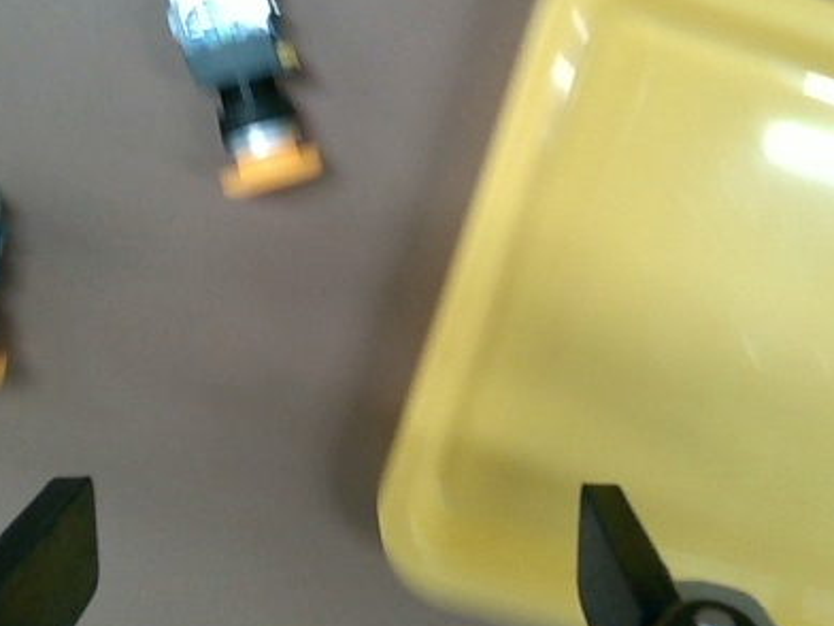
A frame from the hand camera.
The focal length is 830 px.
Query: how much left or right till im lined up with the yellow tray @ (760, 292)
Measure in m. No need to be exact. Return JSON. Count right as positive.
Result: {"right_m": 0.16}
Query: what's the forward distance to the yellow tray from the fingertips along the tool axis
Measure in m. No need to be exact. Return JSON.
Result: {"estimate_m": 0.17}
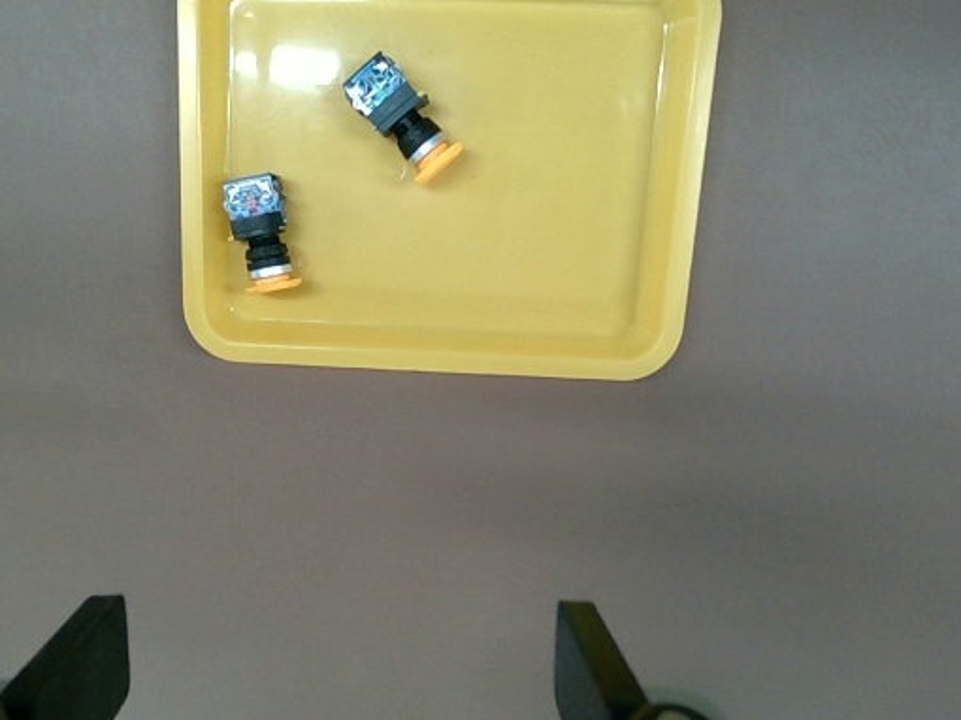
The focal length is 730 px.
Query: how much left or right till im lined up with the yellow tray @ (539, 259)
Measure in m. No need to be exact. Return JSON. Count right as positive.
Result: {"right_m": 0.11}
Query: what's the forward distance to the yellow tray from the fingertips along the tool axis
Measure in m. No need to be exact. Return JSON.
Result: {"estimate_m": 0.35}
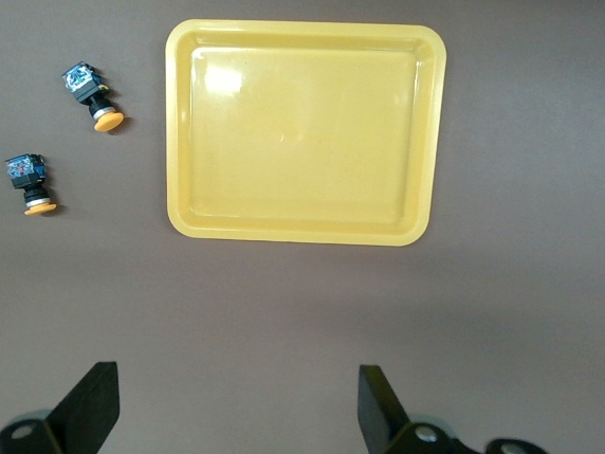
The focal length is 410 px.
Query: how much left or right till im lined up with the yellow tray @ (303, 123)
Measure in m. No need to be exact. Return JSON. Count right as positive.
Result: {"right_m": 0.06}
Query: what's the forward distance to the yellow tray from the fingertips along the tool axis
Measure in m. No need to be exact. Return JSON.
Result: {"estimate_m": 0.38}
